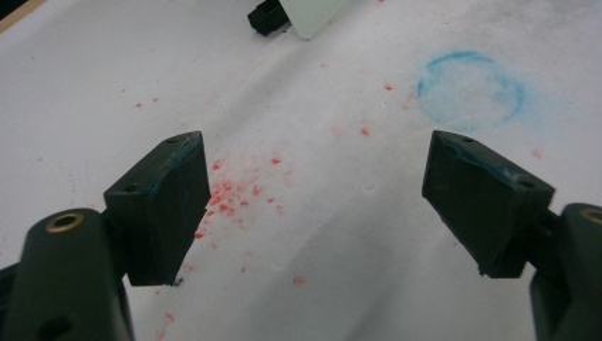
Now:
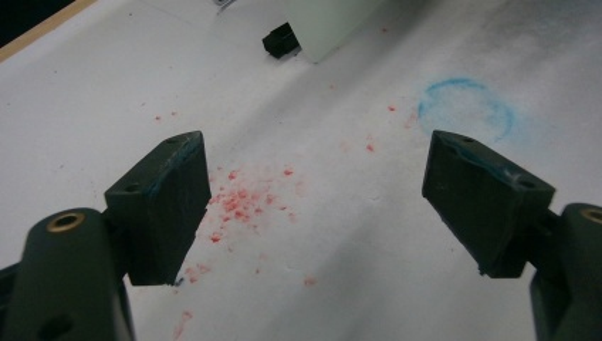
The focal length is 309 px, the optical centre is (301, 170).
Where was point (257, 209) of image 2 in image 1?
[243, 202]
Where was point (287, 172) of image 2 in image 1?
[275, 161]
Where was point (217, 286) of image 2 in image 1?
[201, 286]
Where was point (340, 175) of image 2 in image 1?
[331, 163]
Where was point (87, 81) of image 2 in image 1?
[66, 67]
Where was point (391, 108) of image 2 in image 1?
[388, 87]
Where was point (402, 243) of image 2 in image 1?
[399, 237]
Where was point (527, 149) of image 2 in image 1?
[540, 130]
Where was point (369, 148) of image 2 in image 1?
[364, 132]
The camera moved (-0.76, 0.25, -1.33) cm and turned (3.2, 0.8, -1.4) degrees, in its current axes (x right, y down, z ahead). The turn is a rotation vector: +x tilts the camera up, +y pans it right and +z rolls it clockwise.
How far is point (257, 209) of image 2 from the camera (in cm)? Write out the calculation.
In image 1: (243, 202)
Lens distortion: small
Corrected for the turn = (243, 202) rotated by (-3.2, -0.8, 1.4) degrees = (237, 218)
Disparity in x = 237 − 257 = -20 px
Pixels from centre = 237 − 301 = -64 px
Depth = (focal length × move right − pixels from centre × move ahead) / disparity = (309 × (-0.76) − (-64) × (-1.33)) / (-20) = (-234.84 − 85.12) / (-20) = -319.96 / (-20) = 16.0 cm
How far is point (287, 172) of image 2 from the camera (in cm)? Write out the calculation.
In image 1: (275, 161)
Lens distortion: small
Corrected for the turn = (275, 161) rotated by (-3.2, -0.8, 1.4) degrees = (271, 178)
Disparity in x = 271 − 287 = -16 px
Pixels from centre = 271 − 301 = -30 px
Depth = (focal length × move right − pixels from centre × move ahead) / disparity = (309 × (-0.76) − (-30) × (-1.33)) / (-16) = (-234.84 − 39.9) / (-16) = -274.74 / (-16) = 17.2 cm
